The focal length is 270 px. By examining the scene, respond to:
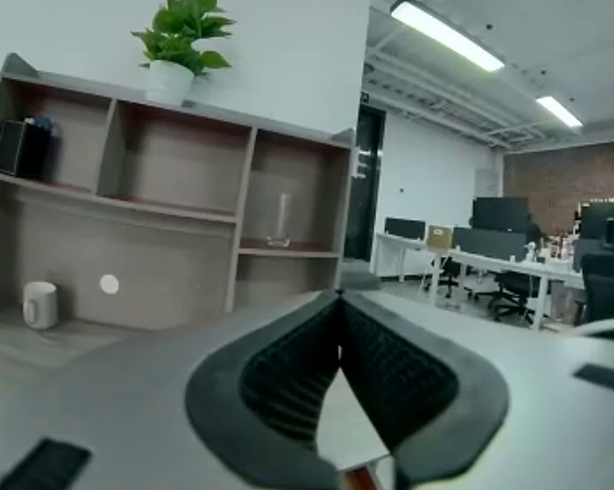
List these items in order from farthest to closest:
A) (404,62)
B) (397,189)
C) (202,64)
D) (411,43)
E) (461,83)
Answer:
(397,189)
(461,83)
(404,62)
(411,43)
(202,64)

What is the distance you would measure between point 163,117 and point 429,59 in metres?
3.02

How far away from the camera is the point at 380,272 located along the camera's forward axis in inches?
170.30

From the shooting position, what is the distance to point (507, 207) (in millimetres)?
2102

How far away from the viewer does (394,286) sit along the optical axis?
415.9 cm

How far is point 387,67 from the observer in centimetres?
243.8

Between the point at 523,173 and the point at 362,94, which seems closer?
the point at 362,94

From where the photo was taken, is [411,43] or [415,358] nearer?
[415,358]

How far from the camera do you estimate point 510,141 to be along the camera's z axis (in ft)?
13.38

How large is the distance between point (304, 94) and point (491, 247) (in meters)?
2.38

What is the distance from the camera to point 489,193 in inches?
181.25

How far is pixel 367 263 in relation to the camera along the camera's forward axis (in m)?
4.14

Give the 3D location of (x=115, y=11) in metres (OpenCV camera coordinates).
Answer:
(-0.555, -0.569, 0.457)

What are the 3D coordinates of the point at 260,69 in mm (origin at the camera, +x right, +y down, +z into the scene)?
(-145, -474, 622)

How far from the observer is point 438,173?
423.5 centimetres

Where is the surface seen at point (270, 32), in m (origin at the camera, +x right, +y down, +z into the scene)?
(-0.126, -0.601, 0.602)

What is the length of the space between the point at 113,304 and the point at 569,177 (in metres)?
5.89

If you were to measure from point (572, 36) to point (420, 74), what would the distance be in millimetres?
1756

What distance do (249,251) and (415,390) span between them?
21.02 inches

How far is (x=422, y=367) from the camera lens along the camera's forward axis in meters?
0.07

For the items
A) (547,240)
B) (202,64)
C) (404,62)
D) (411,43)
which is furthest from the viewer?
(404,62)

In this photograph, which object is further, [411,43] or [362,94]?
[362,94]

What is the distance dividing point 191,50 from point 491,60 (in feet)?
7.66
